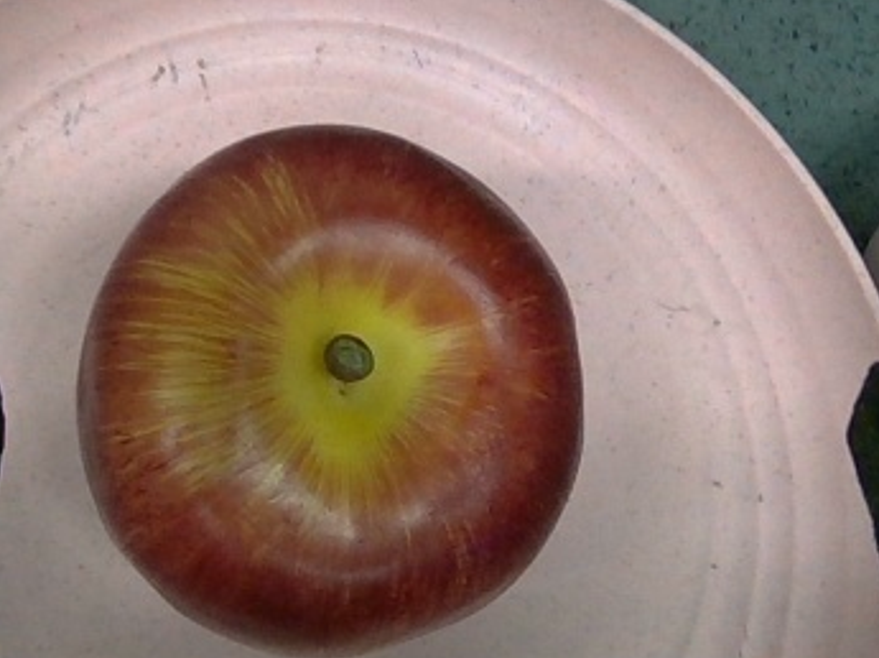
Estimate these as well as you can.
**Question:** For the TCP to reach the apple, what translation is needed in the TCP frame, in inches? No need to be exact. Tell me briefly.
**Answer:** It's 0 inches to the left, 1 inch down and 1 inch forward.

